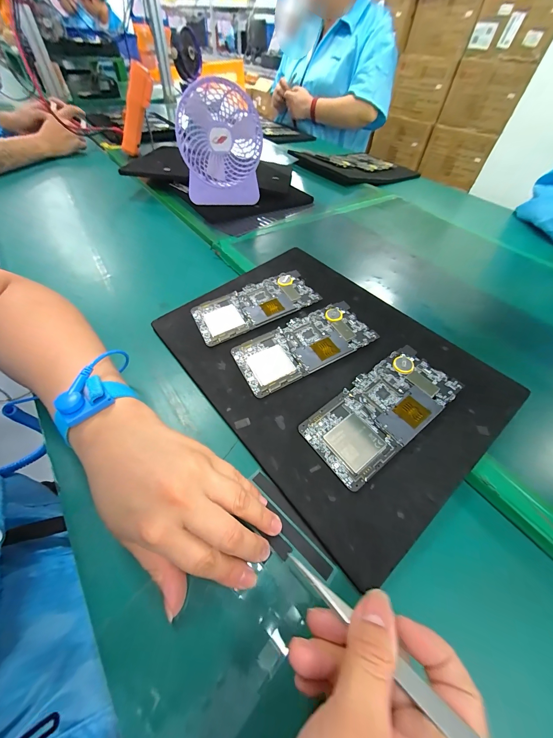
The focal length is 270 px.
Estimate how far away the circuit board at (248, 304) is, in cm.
34.4
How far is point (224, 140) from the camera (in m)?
0.448
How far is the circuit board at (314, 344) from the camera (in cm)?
30.3
